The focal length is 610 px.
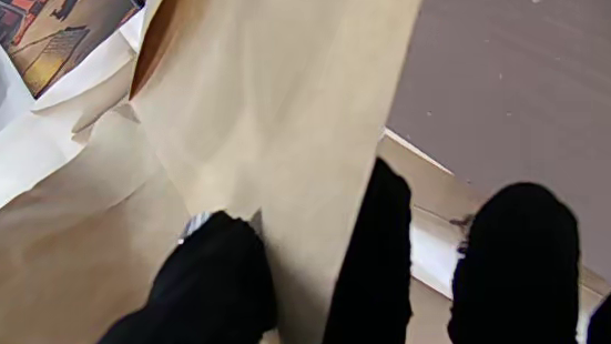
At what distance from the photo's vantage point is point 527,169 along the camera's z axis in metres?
0.472

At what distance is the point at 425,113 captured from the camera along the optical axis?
57.2 centimetres

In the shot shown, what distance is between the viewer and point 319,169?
0.356ft

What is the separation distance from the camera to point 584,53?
12.74 inches

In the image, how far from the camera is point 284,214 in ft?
0.373

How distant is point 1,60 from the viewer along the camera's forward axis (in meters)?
2.926

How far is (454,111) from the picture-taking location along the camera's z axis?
0.514 metres

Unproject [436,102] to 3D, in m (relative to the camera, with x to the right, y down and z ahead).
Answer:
(0.113, -0.058, 0.534)

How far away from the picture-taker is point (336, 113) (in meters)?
0.107

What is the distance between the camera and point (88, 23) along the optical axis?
8.946ft

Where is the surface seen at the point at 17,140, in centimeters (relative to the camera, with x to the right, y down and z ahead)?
(-51.5, -5.2, 111.2)
